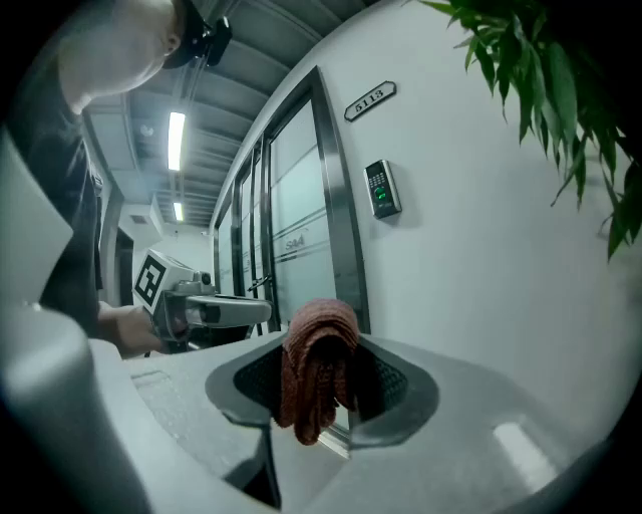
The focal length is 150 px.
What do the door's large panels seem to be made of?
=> Frosted glass
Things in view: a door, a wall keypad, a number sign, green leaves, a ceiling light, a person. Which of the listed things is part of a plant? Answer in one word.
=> Leaves
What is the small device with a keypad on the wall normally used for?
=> Controlling entry through the door
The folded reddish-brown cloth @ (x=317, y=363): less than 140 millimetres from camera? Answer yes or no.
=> yes
